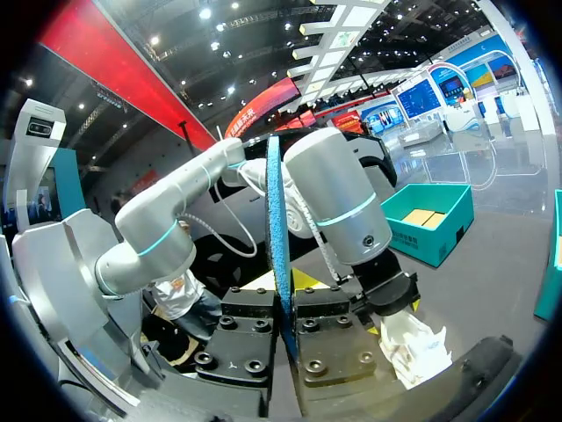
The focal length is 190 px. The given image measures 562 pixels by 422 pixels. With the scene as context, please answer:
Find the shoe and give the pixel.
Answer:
(414,347)

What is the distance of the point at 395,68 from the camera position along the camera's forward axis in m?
5.96

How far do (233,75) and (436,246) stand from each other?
6.67m

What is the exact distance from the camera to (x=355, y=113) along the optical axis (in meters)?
6.47

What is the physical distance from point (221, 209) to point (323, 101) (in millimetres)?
6775

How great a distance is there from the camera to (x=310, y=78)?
249.50 inches

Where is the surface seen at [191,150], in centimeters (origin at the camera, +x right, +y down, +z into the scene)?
(-338.9, -187.9, 601.2)

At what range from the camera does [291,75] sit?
231.55 inches

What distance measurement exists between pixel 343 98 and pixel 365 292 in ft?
28.36

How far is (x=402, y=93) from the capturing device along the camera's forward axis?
5.58m

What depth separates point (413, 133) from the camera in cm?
504.6

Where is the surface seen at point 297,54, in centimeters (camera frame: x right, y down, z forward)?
(42.2, -516.8, 499.3)

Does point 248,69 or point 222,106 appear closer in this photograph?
point 248,69

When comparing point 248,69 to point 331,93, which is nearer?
point 248,69

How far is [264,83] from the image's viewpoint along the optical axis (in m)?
6.00

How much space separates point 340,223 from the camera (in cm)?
22.6

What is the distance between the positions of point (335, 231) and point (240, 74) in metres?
6.70
